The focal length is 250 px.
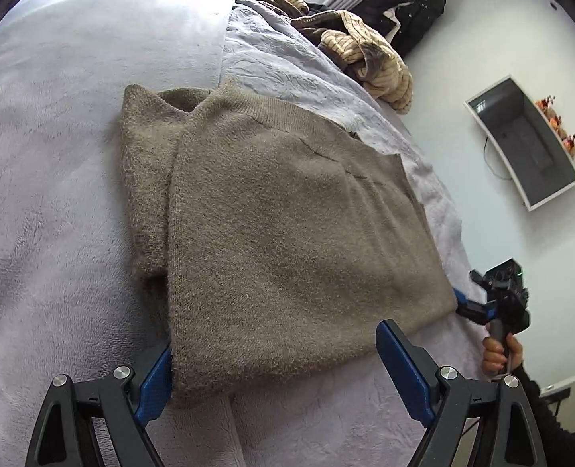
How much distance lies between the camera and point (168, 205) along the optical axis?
0.118 m

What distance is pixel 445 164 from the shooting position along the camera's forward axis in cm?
121.9

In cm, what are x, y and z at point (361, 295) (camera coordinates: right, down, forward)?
(5.9, 4.9, 18.6)

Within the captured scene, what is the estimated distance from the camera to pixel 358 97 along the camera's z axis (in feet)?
1.605

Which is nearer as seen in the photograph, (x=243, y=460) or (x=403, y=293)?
(x=243, y=460)

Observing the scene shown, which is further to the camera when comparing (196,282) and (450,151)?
(450,151)

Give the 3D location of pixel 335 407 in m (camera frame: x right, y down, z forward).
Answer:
(0.035, 0.125, 0.143)

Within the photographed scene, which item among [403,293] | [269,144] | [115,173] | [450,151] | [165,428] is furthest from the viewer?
[450,151]

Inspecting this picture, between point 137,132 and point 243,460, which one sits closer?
point 243,460

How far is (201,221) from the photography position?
122mm

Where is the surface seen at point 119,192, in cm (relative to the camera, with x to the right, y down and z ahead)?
(-9.8, -2.6, 11.9)

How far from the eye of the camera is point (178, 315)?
0.292ft

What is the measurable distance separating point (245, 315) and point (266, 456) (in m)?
0.091

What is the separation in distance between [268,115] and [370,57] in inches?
20.52

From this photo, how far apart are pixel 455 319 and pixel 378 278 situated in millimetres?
266

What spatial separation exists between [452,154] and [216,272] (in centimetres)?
156.2

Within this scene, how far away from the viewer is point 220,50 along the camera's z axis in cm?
26.1

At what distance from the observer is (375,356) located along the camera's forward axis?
19.2 centimetres

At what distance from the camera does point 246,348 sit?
104 millimetres

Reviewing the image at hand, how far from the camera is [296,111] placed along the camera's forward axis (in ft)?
0.804

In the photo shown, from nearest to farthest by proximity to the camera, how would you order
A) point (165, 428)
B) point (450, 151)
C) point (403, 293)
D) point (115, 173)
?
point (165, 428) < point (115, 173) < point (403, 293) < point (450, 151)

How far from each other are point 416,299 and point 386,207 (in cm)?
11.9

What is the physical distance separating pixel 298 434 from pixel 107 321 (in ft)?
0.428
